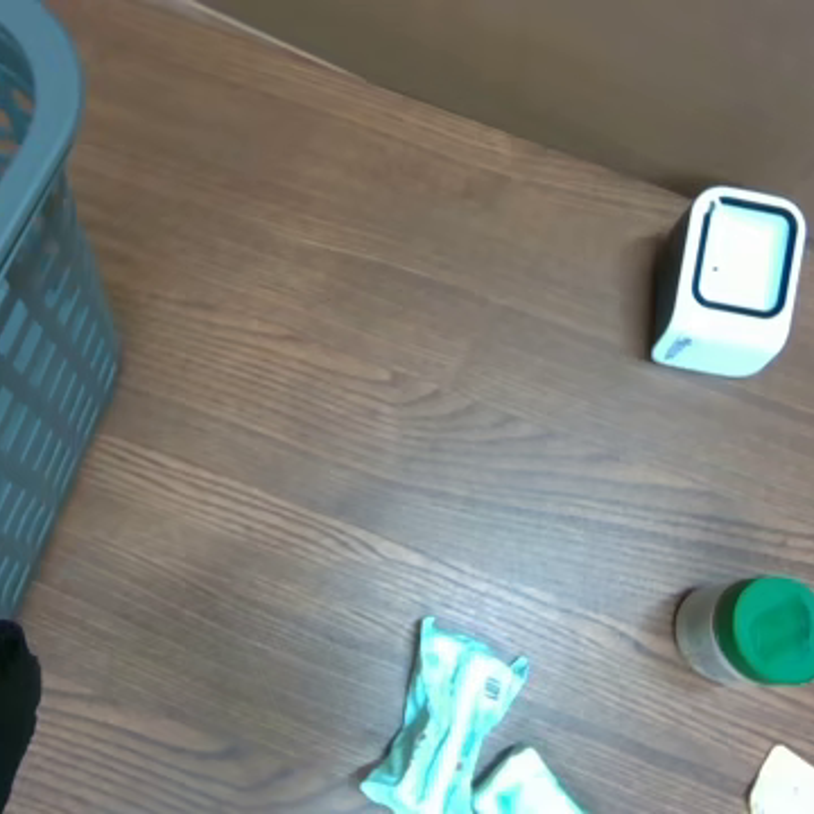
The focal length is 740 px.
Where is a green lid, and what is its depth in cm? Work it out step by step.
Position in the image: (772, 618)
Edges: (774, 577), (774, 683)
Span in the image = 683 - 577 = 106 px
True span ≈ 6.4 cm
Distance from the camera = focal length × true span / span in the image = 740 × 6.4 / 106 = 44.7 cm
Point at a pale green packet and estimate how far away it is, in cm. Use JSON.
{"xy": [464, 688], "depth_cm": 47.6}
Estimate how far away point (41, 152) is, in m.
0.285
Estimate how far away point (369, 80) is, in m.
0.661
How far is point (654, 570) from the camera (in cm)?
54.2
